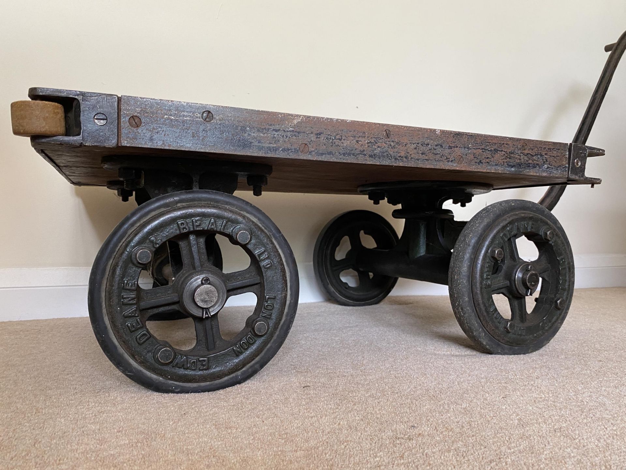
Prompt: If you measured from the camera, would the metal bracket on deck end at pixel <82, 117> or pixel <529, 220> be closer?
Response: That's the metal bracket on deck end at pixel <82, 117>.

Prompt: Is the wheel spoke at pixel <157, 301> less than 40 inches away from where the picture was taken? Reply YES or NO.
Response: YES

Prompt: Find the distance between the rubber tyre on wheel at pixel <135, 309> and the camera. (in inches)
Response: Depth: 24.0 inches.

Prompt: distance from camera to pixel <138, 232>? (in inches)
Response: 23.9 inches from the camera.

